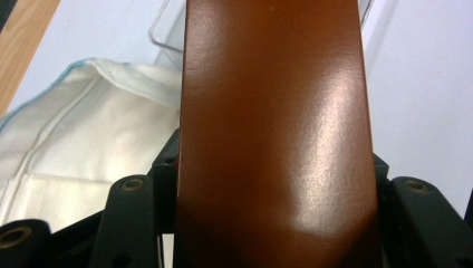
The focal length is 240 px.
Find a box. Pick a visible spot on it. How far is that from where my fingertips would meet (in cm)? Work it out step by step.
Where the fingertips would meet: at (258, 148), depth ≈ 11.2 cm
Box: at (272, 134), depth ≈ 7.3 cm
Forward = object depth - fingertip depth = 7.3 - 11.2 = -3.9 cm
Right of the fingertips ≈ 0.1 cm
Down from the fingertips ≈ -0.6 cm
Distance = √(forward² + right² + down²) = √((-3.9)² + 0.1² + (-0.6)²) = 3.9 cm
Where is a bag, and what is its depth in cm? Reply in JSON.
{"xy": [84, 151], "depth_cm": 22.8}
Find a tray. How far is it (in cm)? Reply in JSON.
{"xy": [158, 42], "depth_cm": 27.4}
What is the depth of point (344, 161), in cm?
7.1
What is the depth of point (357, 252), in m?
0.07
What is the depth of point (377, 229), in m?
0.07
